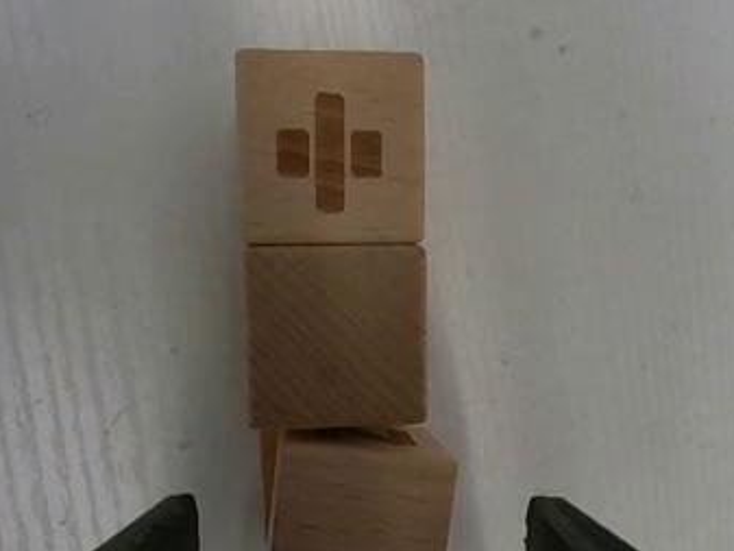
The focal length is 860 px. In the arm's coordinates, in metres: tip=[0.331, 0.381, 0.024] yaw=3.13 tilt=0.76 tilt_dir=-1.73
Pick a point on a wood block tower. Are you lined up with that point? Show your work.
Wood block tower: at (336, 323)
Going straight down, the gripper lands at: (370, 495)
Error right in the picture: about -0.006 m
Error up in the picture: about 0.030 m
Picture right, in the arm's axes = (cos(yaw), sin(yaw)) = (cos(3.13), sin(3.13)) = (-1.000, 0.012)
Picture up, in the arm's axes = (-sin(yaw), cos(yaw)) = (-0.012, -1.000)
Move = error right * picture right + error up * picture up = -0.006 * (-1.000, 0.012) + 0.030 * (-0.012, -1.000) = (0.006, -0.030) m
New position = tip + move = (0.331, 0.381) + (0.006, -0.030) = (0.337, 0.351) m
Length of the move = sqrt(0.006^2 + (-0.030)^2) = 0.031 m
Lined up (within 0.02 m)? 0.031 >= 0.02, so no
